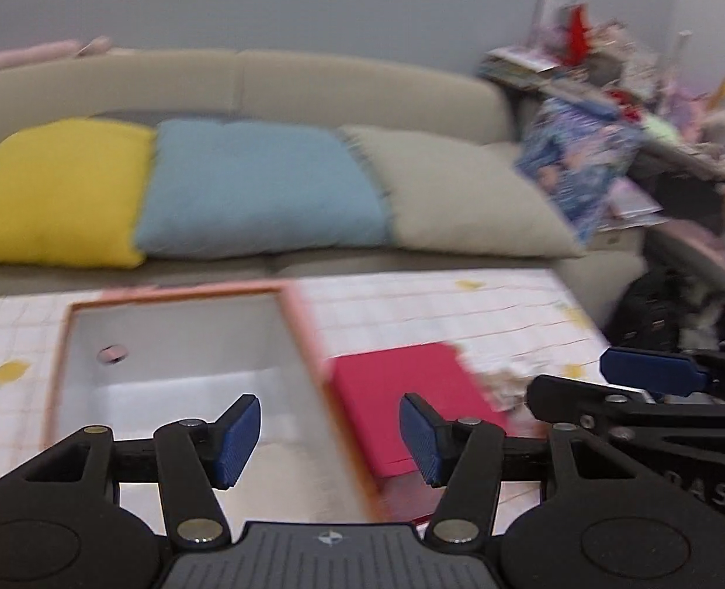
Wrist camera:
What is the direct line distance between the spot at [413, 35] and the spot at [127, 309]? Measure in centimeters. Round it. 143 centimeters
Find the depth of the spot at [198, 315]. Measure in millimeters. 397 millimeters
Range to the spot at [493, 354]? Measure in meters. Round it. 0.57 meters
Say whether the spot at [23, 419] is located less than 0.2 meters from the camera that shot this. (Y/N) N
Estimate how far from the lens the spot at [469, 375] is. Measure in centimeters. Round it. 36 centimeters
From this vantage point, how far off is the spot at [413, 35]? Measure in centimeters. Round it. 136 centimeters
